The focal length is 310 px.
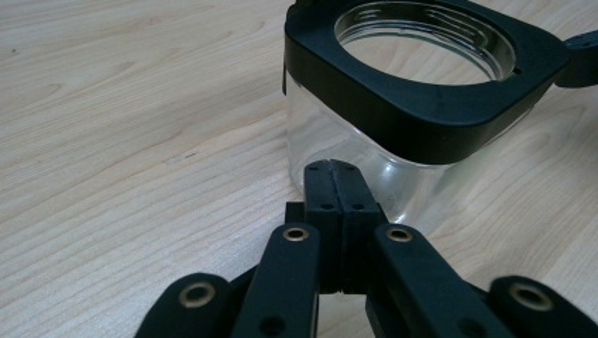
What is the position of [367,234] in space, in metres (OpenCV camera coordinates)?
(0.018, 0.018, 0.082)

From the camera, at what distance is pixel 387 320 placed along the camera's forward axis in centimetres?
6.7

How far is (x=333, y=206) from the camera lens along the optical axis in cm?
8.6

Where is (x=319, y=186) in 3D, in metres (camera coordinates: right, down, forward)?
(0.006, 0.005, 0.097)

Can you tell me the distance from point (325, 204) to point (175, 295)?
0.04m

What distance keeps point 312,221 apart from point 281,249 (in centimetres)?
1.7

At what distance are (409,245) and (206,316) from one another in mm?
45

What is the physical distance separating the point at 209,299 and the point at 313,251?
24 mm

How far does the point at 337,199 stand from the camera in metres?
0.09

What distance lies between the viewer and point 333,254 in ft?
0.28

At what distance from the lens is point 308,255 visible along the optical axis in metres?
0.07

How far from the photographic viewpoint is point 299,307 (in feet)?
0.17

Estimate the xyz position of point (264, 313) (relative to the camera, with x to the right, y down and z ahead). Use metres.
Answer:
(-0.006, 0.024, 0.051)

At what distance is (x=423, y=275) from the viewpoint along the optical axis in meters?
0.06

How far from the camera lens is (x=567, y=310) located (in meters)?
0.05

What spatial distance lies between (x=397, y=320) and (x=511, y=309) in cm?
2.2

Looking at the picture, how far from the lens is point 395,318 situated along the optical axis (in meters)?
0.07

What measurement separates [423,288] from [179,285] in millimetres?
46
